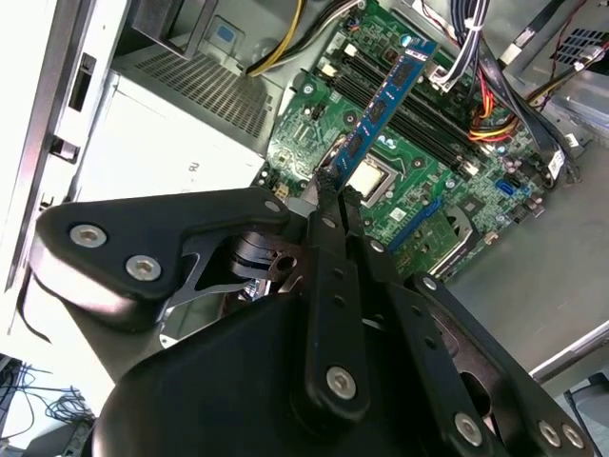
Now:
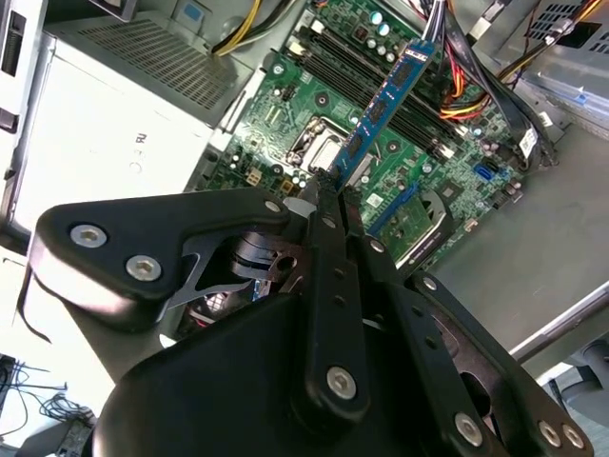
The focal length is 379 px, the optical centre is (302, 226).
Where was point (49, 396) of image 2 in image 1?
[55, 398]
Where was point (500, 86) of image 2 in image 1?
[528, 108]
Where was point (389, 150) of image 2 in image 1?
[414, 167]
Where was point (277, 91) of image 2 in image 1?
[307, 111]
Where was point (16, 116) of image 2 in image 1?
[77, 148]
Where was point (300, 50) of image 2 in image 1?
[332, 72]
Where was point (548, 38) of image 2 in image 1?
[577, 64]
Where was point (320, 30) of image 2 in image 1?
[353, 54]
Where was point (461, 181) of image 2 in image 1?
[482, 196]
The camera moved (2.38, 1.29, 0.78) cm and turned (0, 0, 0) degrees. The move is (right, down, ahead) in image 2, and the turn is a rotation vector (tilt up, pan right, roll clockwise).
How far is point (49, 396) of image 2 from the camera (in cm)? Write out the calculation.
Match in image 1: (55, 398)
Lens distortion: small
Corrected for the turn = (55, 398) rotated by (0, 0, 0) degrees = (55, 398)
Shift in x = 55 − 49 = 6 px, too small to triangulate
Estimated depth ≈ 185.9 cm
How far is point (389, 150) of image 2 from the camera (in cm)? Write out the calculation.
Match in image 1: (414, 167)
Lens distortion: small
Corrected for the turn = (414, 167) rotated by (0, 0, 0) degrees = (414, 167)
Shift in x = 414 − 389 = 25 px
Pixels from centre = 414 − 302 = 112 px
Depth = (focal length × move right − pixels from centre × move ahead) ÷ shift = (379 × 2.38 − 112 × 0.78) ÷ 25 = (902.02 − 87.36) ÷ 25 = 814.66 ÷ 25 = 32.6 cm
